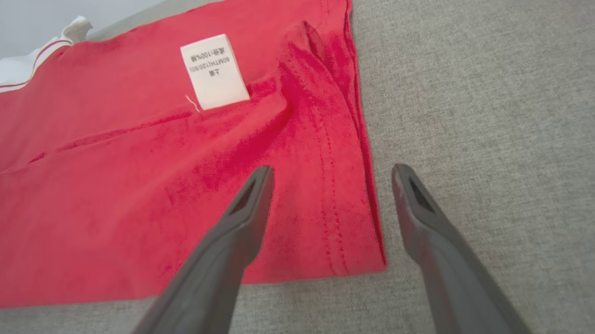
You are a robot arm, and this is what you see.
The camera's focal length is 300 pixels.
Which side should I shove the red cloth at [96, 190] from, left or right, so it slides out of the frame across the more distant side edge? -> Left
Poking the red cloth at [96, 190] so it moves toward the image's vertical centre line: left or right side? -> Left
